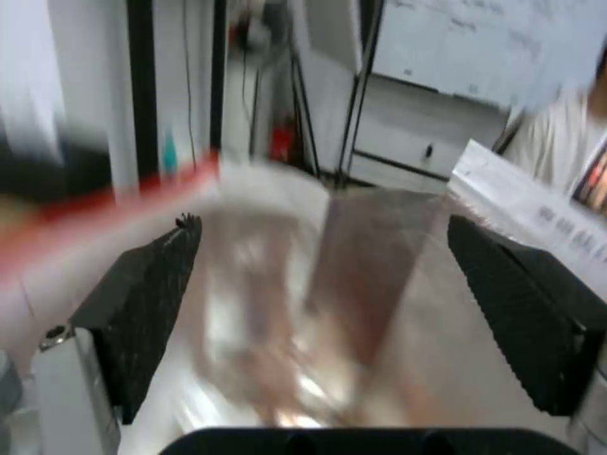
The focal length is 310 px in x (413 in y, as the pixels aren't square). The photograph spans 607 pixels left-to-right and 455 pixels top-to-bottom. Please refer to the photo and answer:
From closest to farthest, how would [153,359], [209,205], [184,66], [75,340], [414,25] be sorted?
1. [75,340]
2. [153,359]
3. [209,205]
4. [184,66]
5. [414,25]

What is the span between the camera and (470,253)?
0.113 meters

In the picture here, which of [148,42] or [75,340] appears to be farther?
[148,42]

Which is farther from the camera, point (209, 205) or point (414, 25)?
point (414, 25)

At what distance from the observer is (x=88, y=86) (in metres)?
0.711

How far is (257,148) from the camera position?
221.5 centimetres

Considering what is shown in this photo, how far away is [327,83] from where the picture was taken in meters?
2.664

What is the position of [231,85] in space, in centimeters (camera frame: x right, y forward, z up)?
(-37.2, 159.7, 54.9)

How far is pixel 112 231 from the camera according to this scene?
7.22 inches

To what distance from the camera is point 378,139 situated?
2.826 m

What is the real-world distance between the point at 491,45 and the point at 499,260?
284.0 centimetres

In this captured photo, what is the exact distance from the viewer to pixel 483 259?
0.349 feet

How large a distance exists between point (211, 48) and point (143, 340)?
4.343 feet

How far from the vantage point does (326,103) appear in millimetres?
2734

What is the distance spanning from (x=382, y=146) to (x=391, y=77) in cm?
50.8

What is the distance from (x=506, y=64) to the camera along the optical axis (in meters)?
2.391

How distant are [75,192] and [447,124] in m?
2.753

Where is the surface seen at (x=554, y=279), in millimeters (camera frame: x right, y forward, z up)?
(69, 84, -11)

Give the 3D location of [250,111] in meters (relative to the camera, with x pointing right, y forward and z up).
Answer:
(-0.328, 1.896, 0.531)

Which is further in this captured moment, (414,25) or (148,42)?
(414,25)

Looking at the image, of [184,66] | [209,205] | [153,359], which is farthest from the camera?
[184,66]

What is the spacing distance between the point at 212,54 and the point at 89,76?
60.7cm

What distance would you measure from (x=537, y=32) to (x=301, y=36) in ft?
5.831
